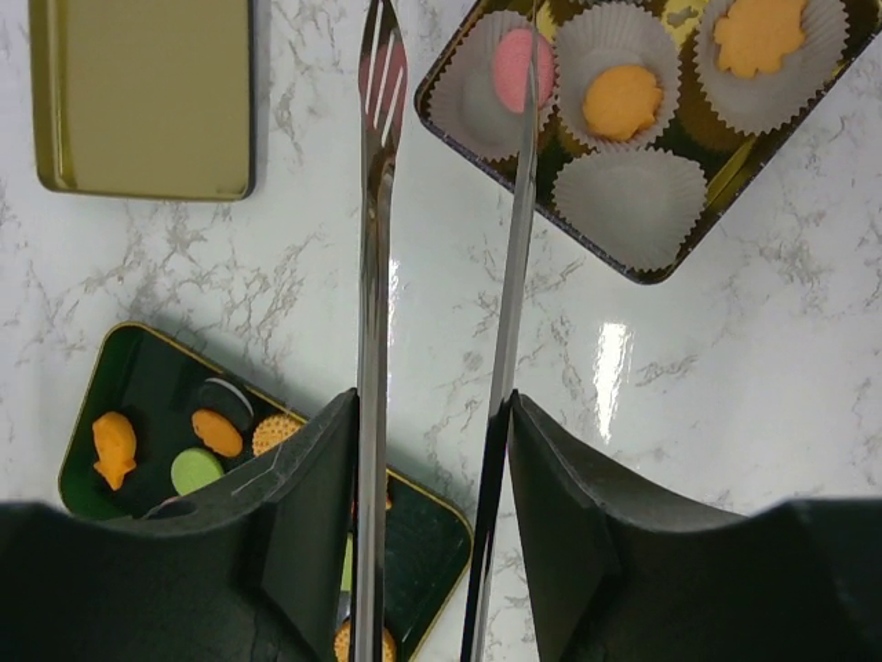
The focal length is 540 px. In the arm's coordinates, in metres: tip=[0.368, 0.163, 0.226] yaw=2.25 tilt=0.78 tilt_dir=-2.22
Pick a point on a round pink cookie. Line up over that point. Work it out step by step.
Round pink cookie: pixel (513, 51)
Spot straight below the gripper: (508, 326)
Error right in the picture: about 0.004 m
Error up in the picture: about 0.161 m
Picture right, in the arm's axes = (cos(yaw), sin(yaw)) = (cos(2.25), sin(2.25)) = (-0.628, 0.778)
Picture up, in the arm's axes = (-sin(yaw), cos(yaw)) = (-0.778, -0.628)
Move = error right * picture right + error up * picture up = 0.004 * (-0.628, 0.778) + 0.161 * (-0.778, -0.628) = (-0.128, -0.098) m
New position = tip + move = (0.368, 0.163) + (-0.128, -0.098) = (0.240, 0.065) m
Distance to move = sqrt((-0.128)^2 + (-0.098)^2) = 0.161 m
Lined up already (within 0.02 m)? 0.161 >= 0.02, so no
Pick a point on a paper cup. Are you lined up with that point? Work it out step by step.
Paper cup: pixel (636, 203)
Spot straight below the gripper: (508, 326)
Error right in the picture: about 0.073 m
Error up in the picture: about 0.073 m
Picture right, in the arm's axes = (cos(yaw), sin(yaw)) = (cos(2.25), sin(2.25)) = (-0.628, 0.778)
Picture up, in the arm's axes = (-sin(yaw), cos(yaw)) = (-0.778, -0.628)
Move = error right * picture right + error up * picture up = 0.073 * (-0.628, 0.778) + 0.073 * (-0.778, -0.628) = (-0.103, 0.011) m
New position = tip + move = (0.368, 0.163) + (-0.103, 0.011) = (0.265, 0.174) m
Distance to move = sqrt((-0.103)^2 + 0.011^2) = 0.104 m
Lined up (within 0.02 m)? 0.104 >= 0.02, so no
